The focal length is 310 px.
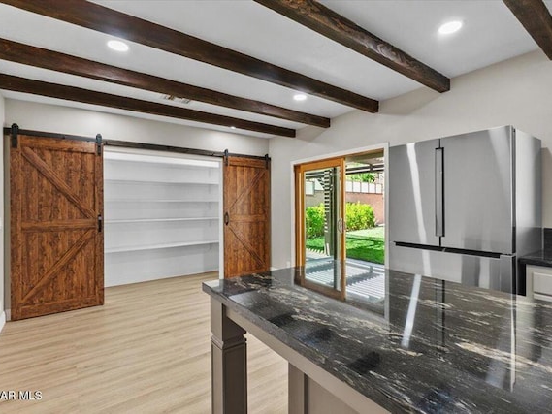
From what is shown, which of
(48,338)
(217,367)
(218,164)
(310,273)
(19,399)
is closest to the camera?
(217,367)

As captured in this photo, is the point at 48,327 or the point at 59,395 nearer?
the point at 59,395

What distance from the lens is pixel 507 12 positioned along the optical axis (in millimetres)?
2136

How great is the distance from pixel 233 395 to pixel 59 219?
12.0ft

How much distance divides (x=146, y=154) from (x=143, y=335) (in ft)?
8.70

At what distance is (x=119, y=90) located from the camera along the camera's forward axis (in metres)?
3.58

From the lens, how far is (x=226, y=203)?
546 centimetres

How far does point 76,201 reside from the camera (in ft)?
13.5

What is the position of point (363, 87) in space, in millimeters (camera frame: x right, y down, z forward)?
(996, -1356, 3521)

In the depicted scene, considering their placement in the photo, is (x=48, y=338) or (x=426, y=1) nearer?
(x=426, y=1)

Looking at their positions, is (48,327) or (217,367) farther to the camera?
(48,327)

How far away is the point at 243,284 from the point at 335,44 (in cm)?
212

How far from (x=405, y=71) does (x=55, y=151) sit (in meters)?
4.15

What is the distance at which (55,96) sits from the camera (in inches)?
135

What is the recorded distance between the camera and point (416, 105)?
11.7ft

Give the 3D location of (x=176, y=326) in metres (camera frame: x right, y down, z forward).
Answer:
(-1.11, 1.33, 3.51)

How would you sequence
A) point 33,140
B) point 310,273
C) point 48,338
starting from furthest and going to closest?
point 33,140 > point 48,338 > point 310,273

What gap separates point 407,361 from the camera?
31.2 inches

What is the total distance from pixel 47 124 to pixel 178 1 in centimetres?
297

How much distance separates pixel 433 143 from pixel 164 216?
487cm

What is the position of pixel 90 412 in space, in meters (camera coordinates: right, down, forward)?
(-1.22, 1.35, 2.08)

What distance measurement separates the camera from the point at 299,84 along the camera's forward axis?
315cm

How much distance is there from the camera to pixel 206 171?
257 inches
